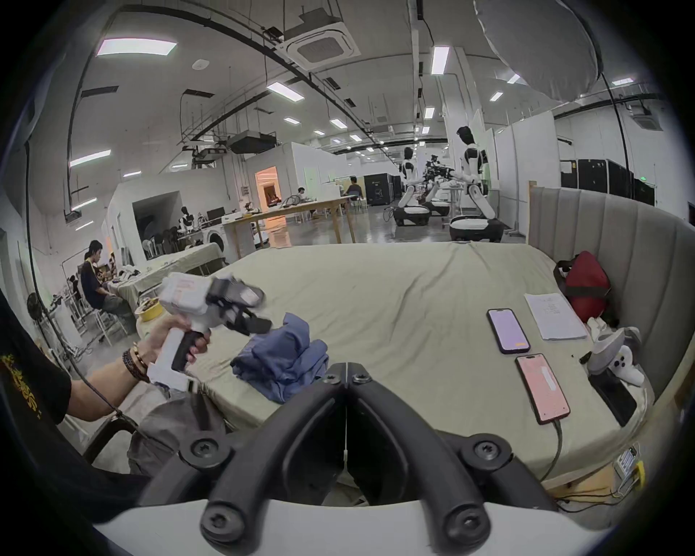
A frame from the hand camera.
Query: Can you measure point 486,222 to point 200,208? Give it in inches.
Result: 322.1 in
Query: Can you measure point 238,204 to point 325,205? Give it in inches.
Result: 272.0 in
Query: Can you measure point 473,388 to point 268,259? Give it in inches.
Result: 51.5 in
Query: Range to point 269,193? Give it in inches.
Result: 296.4 in
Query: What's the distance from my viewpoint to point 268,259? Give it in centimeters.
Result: 130.6 cm
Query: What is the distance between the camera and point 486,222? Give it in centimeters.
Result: 207.2 cm
